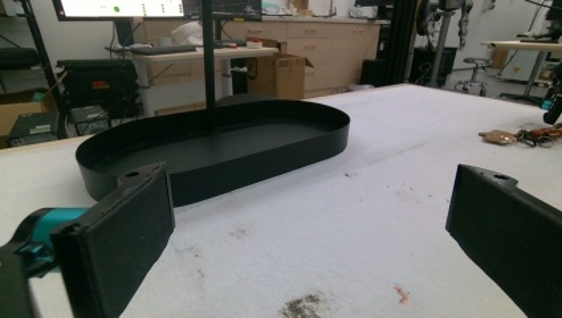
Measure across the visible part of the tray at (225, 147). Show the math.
Actual span ≈ 24.8 cm
Opposite edges: (82, 174), (346, 134)
Span in pixels = √((346 − 82)² + (174 − 134)²) = 267 px
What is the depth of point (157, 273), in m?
0.166
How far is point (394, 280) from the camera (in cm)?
16.5
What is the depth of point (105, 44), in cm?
259.2
